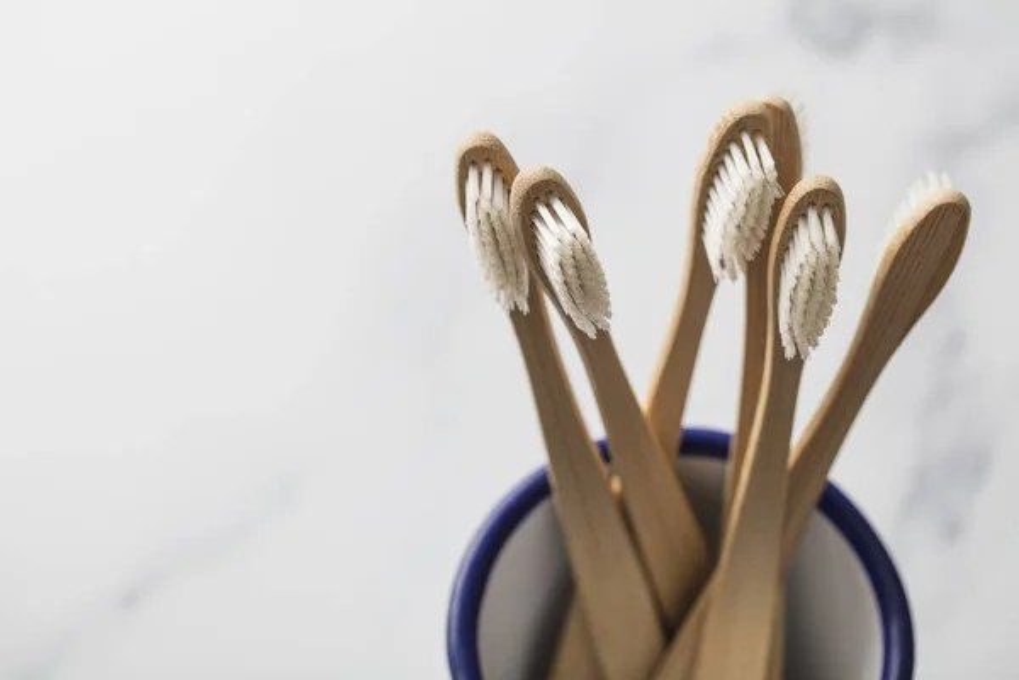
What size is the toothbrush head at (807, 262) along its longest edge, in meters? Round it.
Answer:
0.03 m
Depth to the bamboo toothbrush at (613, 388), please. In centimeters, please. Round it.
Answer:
47 cm
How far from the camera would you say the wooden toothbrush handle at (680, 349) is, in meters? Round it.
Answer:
0.48 m
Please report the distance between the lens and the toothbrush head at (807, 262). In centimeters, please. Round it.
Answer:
42 cm
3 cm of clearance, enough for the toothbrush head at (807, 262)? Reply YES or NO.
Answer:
YES
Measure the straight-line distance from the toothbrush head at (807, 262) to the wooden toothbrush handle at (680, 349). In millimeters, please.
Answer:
65 mm
